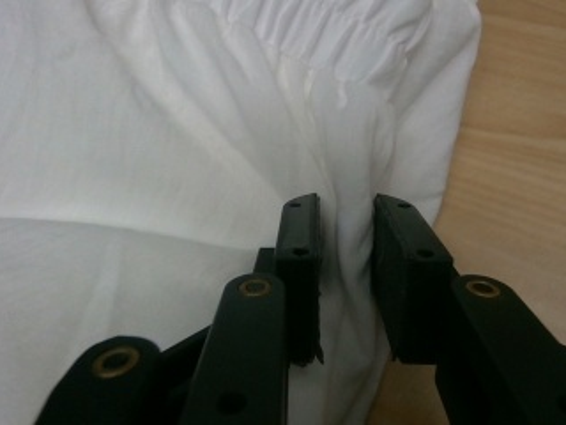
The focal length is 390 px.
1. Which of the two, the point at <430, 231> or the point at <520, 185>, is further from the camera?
point at <520, 185>
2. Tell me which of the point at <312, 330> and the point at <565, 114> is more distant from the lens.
point at <565, 114>
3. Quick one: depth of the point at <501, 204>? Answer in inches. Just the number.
4.5
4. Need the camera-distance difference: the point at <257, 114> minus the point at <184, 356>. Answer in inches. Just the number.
3.3
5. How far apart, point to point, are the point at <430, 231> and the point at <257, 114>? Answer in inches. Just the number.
3.5
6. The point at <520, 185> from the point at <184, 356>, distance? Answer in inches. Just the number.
4.4
